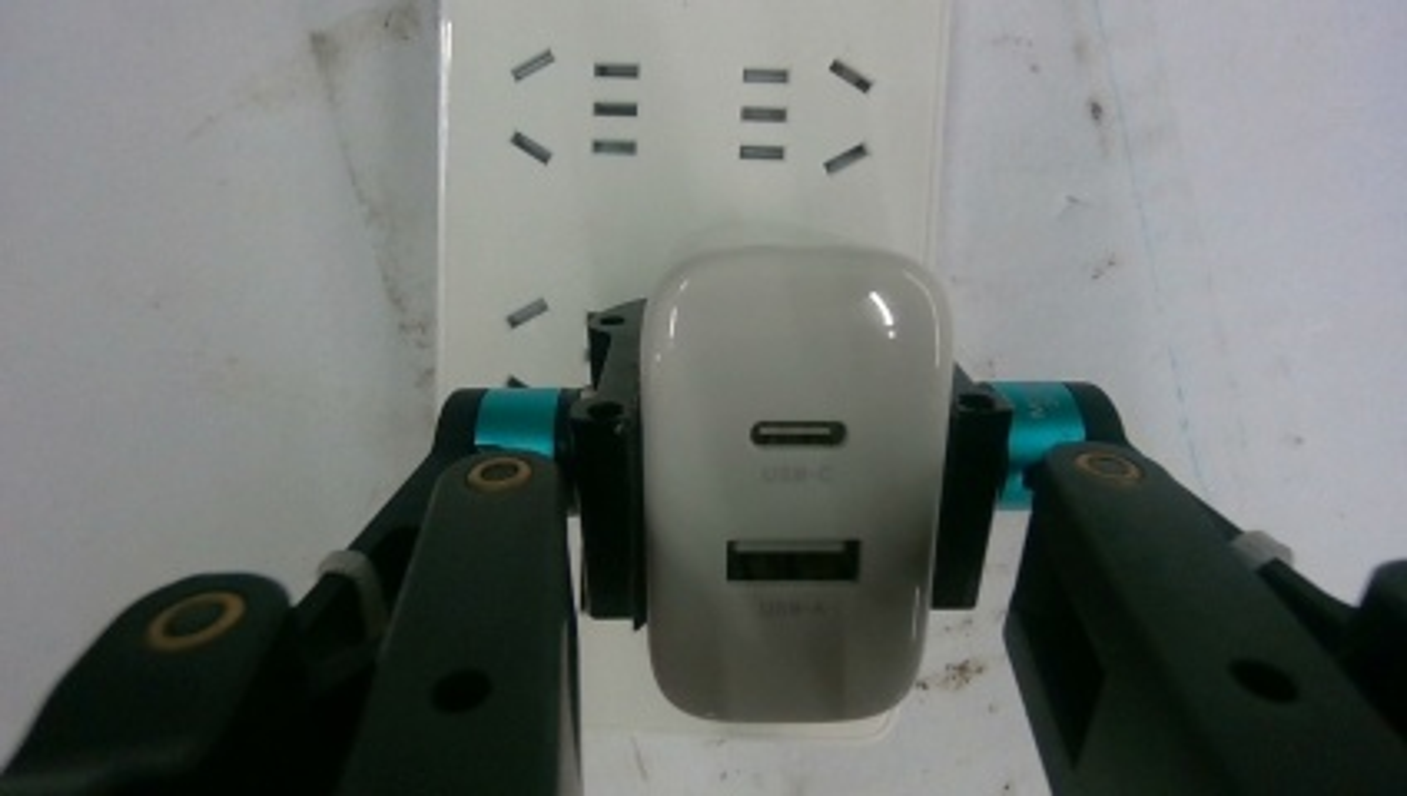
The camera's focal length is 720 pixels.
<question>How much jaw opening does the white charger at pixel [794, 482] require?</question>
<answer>3.3 centimeters</answer>
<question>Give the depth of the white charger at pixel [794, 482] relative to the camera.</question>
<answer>7.9 centimeters</answer>
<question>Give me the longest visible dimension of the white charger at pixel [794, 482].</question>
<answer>5.6 centimeters</answer>
